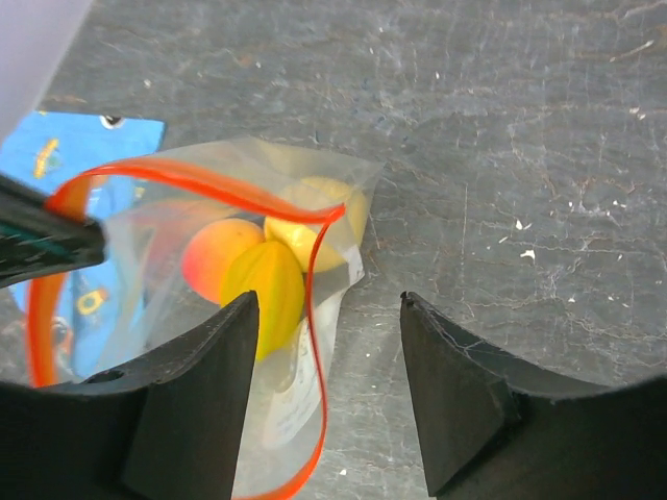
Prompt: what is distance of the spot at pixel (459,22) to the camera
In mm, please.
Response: Close to 380 mm.

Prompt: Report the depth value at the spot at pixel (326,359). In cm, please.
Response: About 34.7 cm.

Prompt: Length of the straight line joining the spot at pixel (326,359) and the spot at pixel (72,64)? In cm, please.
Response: About 49.8 cm apart.

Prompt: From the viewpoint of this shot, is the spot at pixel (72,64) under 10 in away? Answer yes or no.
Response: No.

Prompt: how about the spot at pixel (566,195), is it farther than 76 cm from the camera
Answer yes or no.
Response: No.

